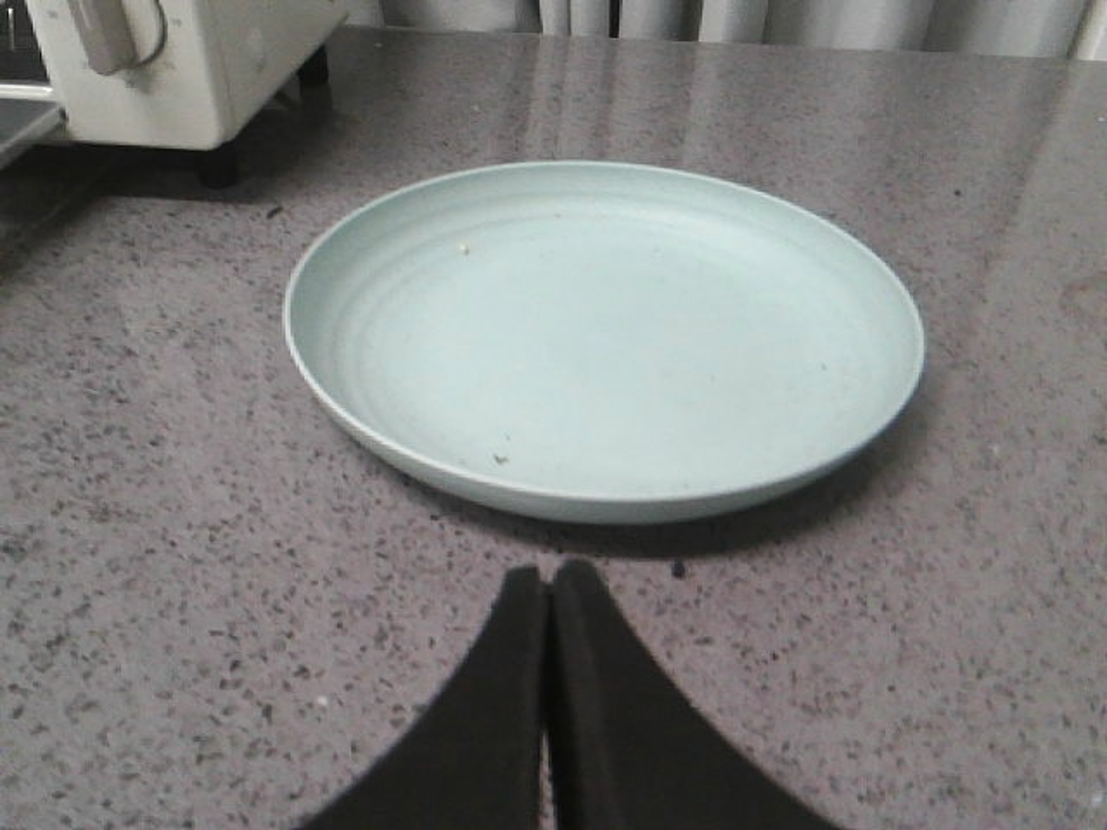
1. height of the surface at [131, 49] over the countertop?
Its height is 68 millimetres.
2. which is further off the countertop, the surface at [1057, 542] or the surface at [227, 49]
The surface at [227, 49] is higher.
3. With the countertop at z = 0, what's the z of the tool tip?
I'd estimate 72 millimetres.
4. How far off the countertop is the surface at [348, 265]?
Its height is 17 millimetres.
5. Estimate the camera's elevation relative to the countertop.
The camera is at 168 millimetres.
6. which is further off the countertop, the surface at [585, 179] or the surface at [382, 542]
The surface at [585, 179] is higher.
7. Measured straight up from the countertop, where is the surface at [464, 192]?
Its height is 22 millimetres.
